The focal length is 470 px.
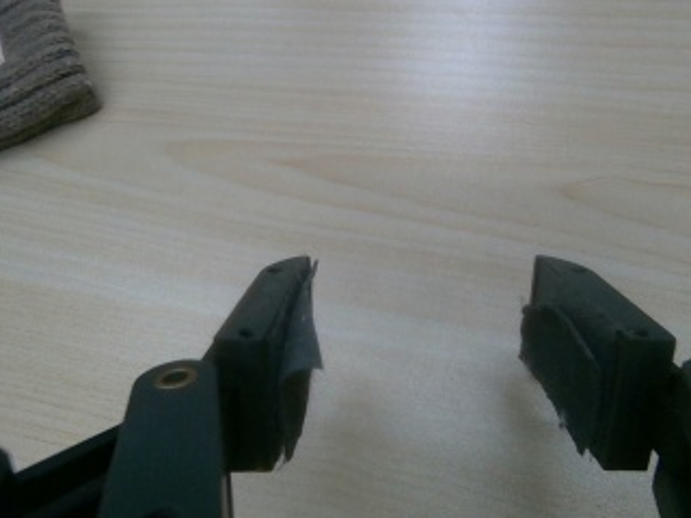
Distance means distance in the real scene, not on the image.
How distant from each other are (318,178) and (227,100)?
61mm

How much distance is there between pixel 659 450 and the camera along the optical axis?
65 millimetres

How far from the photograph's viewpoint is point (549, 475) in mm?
113

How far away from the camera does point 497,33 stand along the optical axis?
185 mm

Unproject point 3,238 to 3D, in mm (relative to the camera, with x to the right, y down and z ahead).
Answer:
(-127, -8, 183)

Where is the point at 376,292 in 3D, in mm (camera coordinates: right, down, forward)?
(10, 10, 144)

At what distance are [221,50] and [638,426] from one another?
0.705 feet

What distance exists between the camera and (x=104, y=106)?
0.699 ft

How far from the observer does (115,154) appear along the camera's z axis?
0.196 metres

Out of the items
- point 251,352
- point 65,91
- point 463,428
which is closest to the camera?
point 251,352

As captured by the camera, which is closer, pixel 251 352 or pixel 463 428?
pixel 251 352

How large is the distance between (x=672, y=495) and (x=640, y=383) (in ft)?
0.049

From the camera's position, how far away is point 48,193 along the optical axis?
0.192m

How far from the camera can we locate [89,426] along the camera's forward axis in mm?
141

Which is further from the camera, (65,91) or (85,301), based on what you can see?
(65,91)

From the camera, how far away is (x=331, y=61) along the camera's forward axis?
197 mm

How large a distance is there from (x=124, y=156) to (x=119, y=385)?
9.5 centimetres
